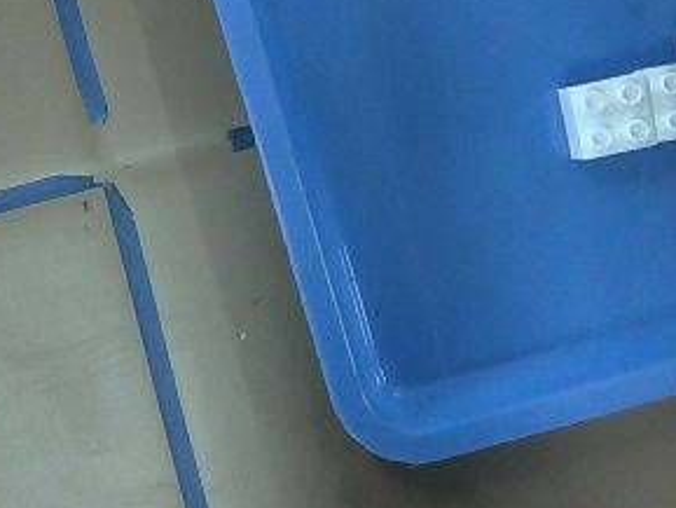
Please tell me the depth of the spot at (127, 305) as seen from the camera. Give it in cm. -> It's about 49.3 cm away.
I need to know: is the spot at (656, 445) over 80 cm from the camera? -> No.
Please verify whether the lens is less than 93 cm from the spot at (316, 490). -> Yes.
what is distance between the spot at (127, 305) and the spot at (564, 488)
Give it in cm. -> It comes to 21.6 cm.
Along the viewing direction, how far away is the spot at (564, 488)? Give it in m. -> Around 0.514 m.
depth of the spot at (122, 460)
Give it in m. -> The spot at (122, 460) sits about 0.501 m away.
